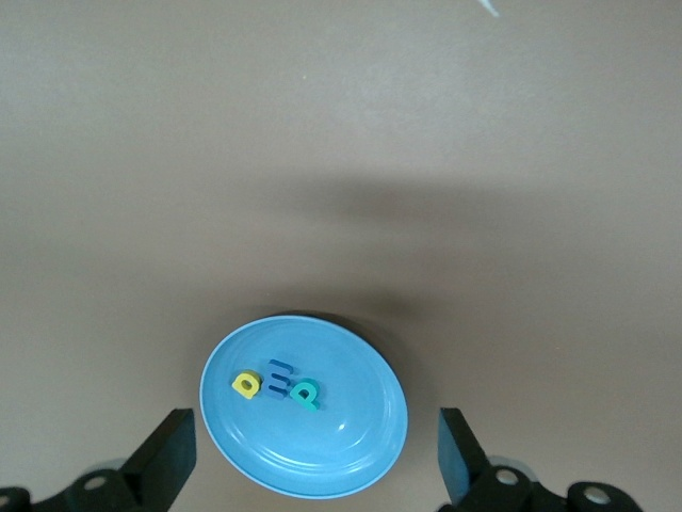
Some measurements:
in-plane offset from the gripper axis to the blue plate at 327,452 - Left 0.7 centimetres; down 15.1 centimetres.
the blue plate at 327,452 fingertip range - 27.9 centimetres.
